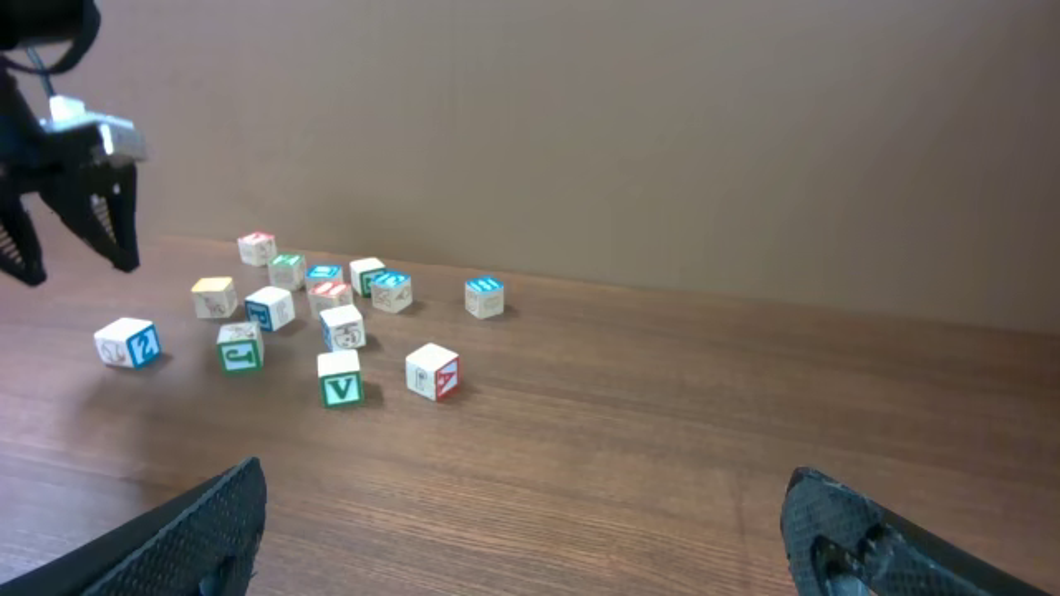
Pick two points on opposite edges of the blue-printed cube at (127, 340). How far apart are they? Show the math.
Actual size: about 3.9 cm
Edges: (127, 318), (127, 366)
Size in the image = 366 - 318 = 48 px
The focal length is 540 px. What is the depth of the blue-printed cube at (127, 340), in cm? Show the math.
Depth = focal length * actual size / size in the image = 540 * 3.9 / 48 = 43.9 cm
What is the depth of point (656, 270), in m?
0.599
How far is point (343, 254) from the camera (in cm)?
66.7
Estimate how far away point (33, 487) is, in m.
0.318
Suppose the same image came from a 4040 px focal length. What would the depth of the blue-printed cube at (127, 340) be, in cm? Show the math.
Depth = focal length * actual size / size in the image = 4040 * 3.9 / 48 = 328.2 cm
